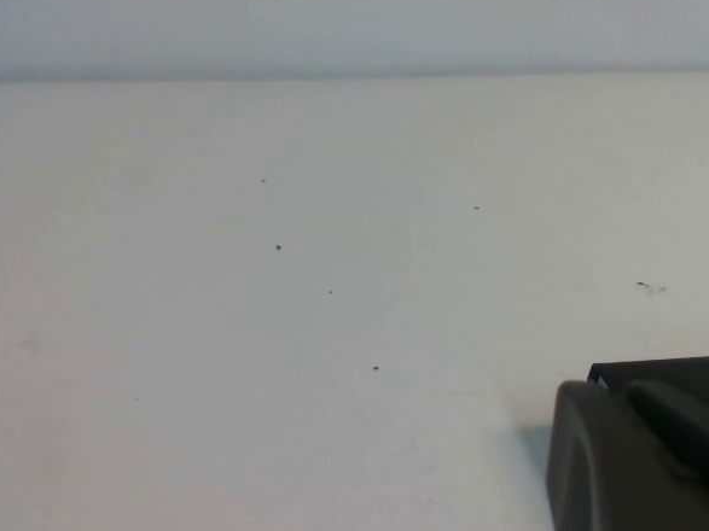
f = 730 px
The white table at pixel (257, 345) is how far from the camera? Answer in millimeters.
Answer: 355mm from the camera.
So how far away from us is point (96, 301) in this picture? Answer in millimeters.
Answer: Its depth is about 376mm.
What's the straight distance from point (325, 150) over to the white table at pixel (257, 345)? Answer in millimeters.
Answer: 219mm or so.
Need depth of point (325, 150) from the camera. Answer in millimeters.
Answer: About 534mm.
how far is point (96, 301) from point (282, 348) in real life
Answer in millimeters.
Answer: Approximately 102mm.
